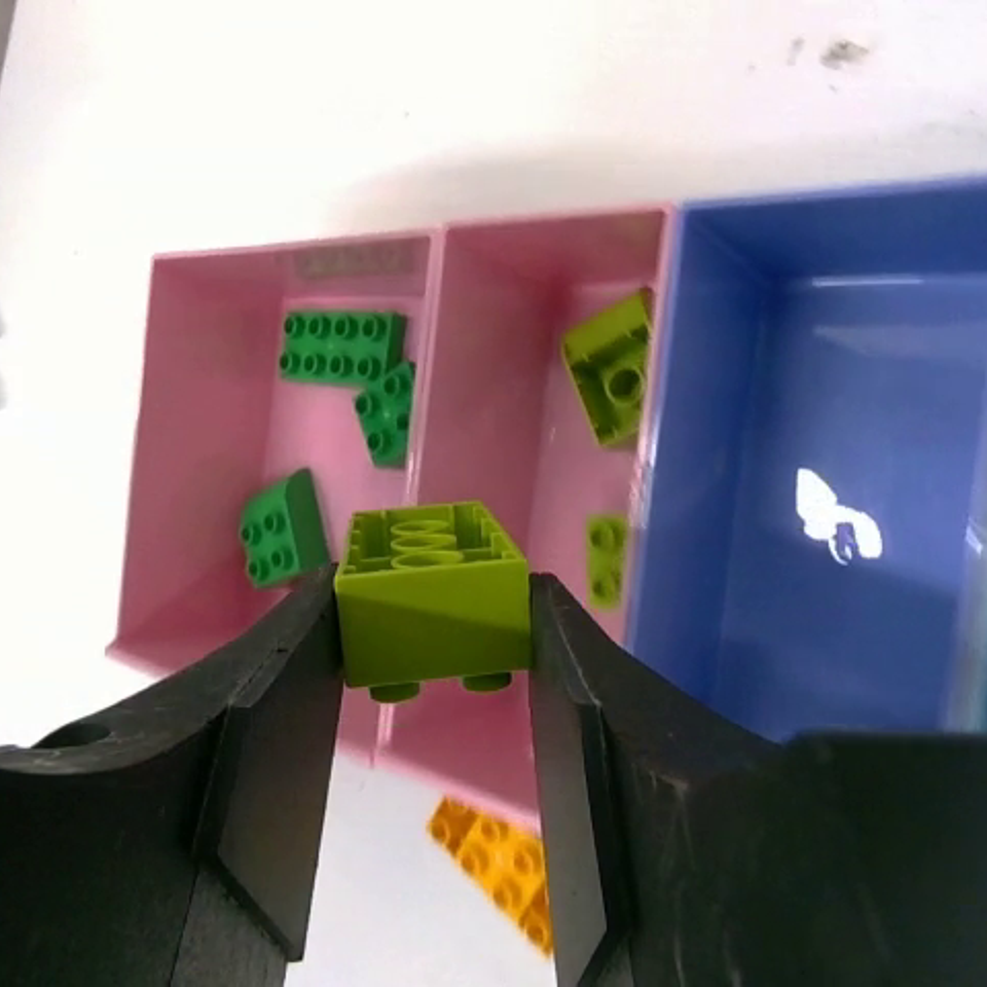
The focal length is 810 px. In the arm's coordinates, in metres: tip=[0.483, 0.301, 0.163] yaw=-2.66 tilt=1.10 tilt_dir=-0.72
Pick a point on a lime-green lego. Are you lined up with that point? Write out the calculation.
Lime-green lego: at (434, 597)
Going straight down, the gripper lands at: (436, 591)
Offset right in the image ≈ 0.011 m
Offset up in the image ≈ 0.000 m
Image right, in the arm's axes = (cos(yaw), sin(yaw)) = (cos(-2.66), sin(-2.66)) = (-0.886, -0.463)
Image up, in the arm's axes = (-sin(yaw), cos(yaw)) = (0.463, -0.886)
Move = offset right · image right + offset up · image up = 0.011 · (-0.886, -0.463) + 0.000 · (0.463, -0.886) = (-0.010, -0.005) m
Goal = tip + move = (0.483, 0.301) + (-0.010, -0.005) = (0.473, 0.296) m
Length of the move = √((-0.010)² + (-0.005)²) = 0.011 m
Lined up (within 0.02 m)? 0.011 < 0.02, so yes
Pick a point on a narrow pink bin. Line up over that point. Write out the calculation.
Narrow pink bin: at (502, 350)
Going straight down, the gripper lands at: (436, 591)
Offset right in the image ≈ -0.054 m, ignoring height (the point only appears right of the landing spot because of the viewpoint)
Offset up in the image ≈ 0.079 m
Image right, in the arm's axes = (cos(yaw), sin(yaw)) = (cos(-2.66), sin(-2.66)) = (-0.886, -0.463)
Image up, in the arm's axes = (-sin(yaw), cos(yaw)) = (0.463, -0.886)
Move = offset right · image right + offset up · image up = -0.054 · (-0.886, -0.463) + 0.079 · (0.463, -0.886) = (0.084, -0.045) m
Goal = tip + move = (0.483, 0.301) + (0.084, -0.045) = (0.567, 0.256) m
Length of the move = √(0.084² + (-0.045)²) = 0.095 m
Already lined up (within 0.02 m)? 0.095 ≥ 0.02, so no
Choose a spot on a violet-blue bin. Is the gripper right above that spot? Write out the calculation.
Violet-blue bin: at (821, 371)
Going straight down, the gripper lands at: (436, 591)
Offset right in the image ≈ 0.040 m
Offset up in the image ≈ 0.065 m
Image right, in the arm's axes = (cos(yaw), sin(yaw)) = (cos(-2.66), sin(-2.66)) = (-0.886, -0.463)
Image up, in the arm's axes = (-sin(yaw), cos(yaw)) = (0.463, -0.886)
Move = offset right · image right + offset up · image up = 0.040 · (-0.886, -0.463) + 0.065 · (0.463, -0.886) = (-0.005, -0.076) m
Goal = tip + move = (0.483, 0.301) + (-0.005, -0.076) = (0.478, 0.225) m
Length of the move = √((-0.005)² + (-0.076)²) = 0.076 m
Lined up (within 0.02 m)? 0.076 ≥ 0.02, so no
